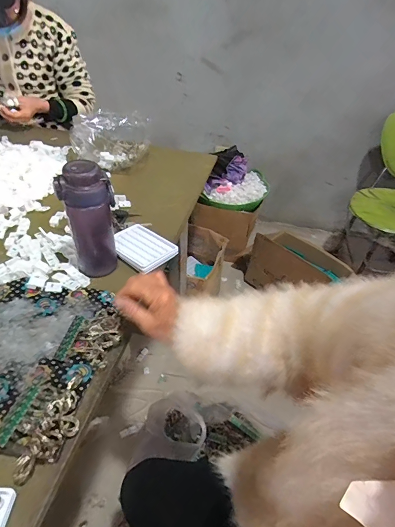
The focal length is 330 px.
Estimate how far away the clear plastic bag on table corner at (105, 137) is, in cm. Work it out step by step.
Edges: (70, 142), (149, 142)
Physical size ≈ 22.9 cm
Apparent size = 149 − 70 = 79 px
Distance from the camera = focal length × physical size / apparent size = 330 × 22.9 / 79 = 95.7 cm
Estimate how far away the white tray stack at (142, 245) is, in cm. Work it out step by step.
Edges: (115, 233), (166, 263)
Physical size ≈ 11.9 cm
Apparent size = √((166 − 115)² + (263 − 233)²) = 59 px
Distance from the camera = focal length × physical size / apparent size = 330 × 11.9 / 59 = 66.6 cm
